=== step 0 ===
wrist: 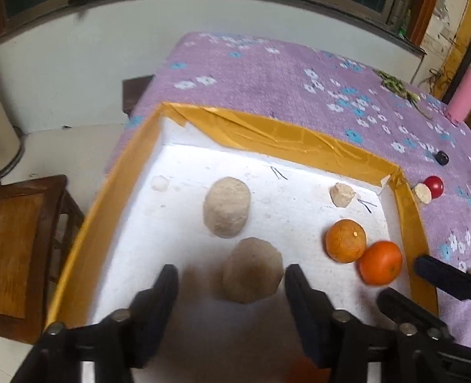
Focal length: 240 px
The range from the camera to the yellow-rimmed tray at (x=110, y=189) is 0.124 m.
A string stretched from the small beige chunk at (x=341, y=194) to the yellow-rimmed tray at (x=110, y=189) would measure 0.173 m.
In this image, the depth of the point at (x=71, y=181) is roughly 1.081 m.
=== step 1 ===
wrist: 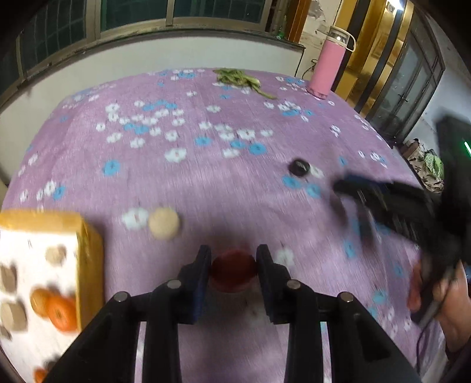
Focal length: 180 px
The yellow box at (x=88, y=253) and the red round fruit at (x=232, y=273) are 0.111 m apart.
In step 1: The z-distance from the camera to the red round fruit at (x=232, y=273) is 0.107 m.
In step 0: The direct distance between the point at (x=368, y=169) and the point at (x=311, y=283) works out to 0.122 m.
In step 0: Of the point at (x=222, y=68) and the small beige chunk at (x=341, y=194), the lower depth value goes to the small beige chunk at (x=341, y=194).
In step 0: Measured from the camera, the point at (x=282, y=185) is 0.197 m away.
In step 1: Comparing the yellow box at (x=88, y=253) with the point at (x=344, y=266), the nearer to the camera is the yellow box at (x=88, y=253).
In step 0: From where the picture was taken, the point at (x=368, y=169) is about 0.199 m away.
